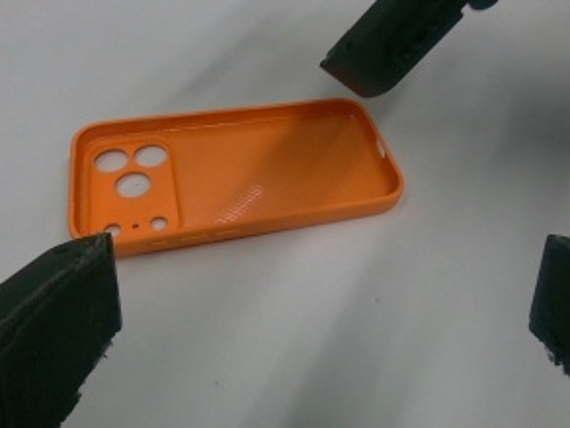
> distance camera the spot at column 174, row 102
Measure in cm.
about 24.9 cm
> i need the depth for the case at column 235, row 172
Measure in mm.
about 216 mm
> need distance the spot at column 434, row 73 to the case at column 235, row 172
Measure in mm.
about 157 mm
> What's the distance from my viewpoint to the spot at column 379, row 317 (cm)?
about 17.7 cm
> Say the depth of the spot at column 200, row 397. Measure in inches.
about 6.1 in
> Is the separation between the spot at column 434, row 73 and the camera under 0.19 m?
nope
